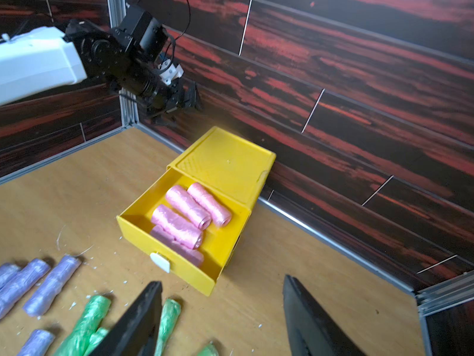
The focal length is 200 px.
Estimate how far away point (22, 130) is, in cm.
58.1
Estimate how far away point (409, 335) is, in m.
0.48
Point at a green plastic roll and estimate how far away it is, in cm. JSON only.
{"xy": [85, 323], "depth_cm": 35.8}
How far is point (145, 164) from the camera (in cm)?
71.7
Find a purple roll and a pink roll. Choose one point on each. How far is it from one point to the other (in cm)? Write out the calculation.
Purple roll: pixel (37, 304), depth ≈ 36.6 cm
Pink roll: pixel (187, 235), depth ≈ 35.8 cm
Offset across the image ≈ 30.3 cm
Depth offset = 36.6 - 35.8 = 0.8 cm
Total distance = √(offset across the image² + depth offset²) = √(30.3² + 0.8²) = 30.3 cm
